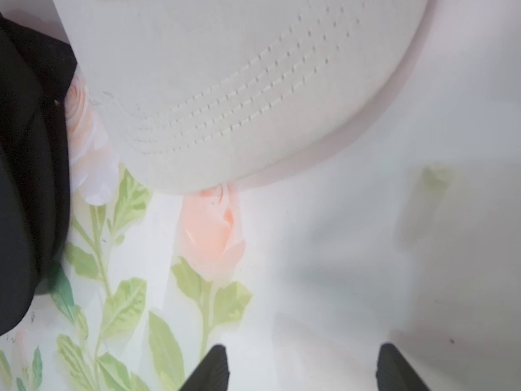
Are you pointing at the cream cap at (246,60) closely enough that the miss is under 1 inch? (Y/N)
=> N
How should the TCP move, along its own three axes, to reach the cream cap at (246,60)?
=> left 2.2 cm, then up 8.2 cm, then forward 5.5 cm
